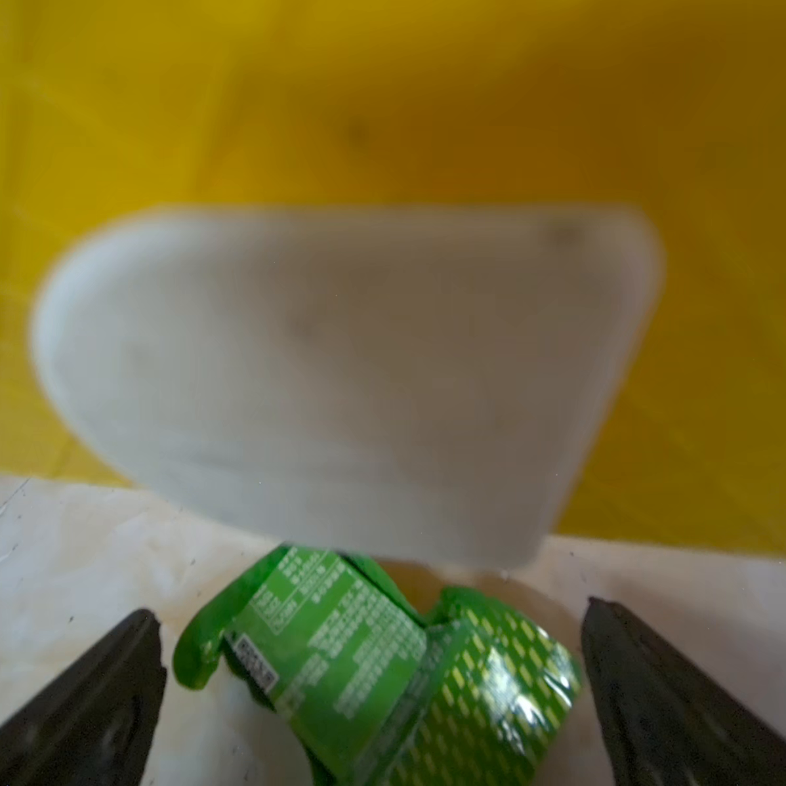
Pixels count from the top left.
Prompt: How far must the arm move sideways so the gripper is aligned with the green packet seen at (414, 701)? (in cm) Just the number. Use signs: + is right.
Response: 0.8

Prompt: How far back from the lens is the green packet? (in cm) Just the number.
Response: 9.7

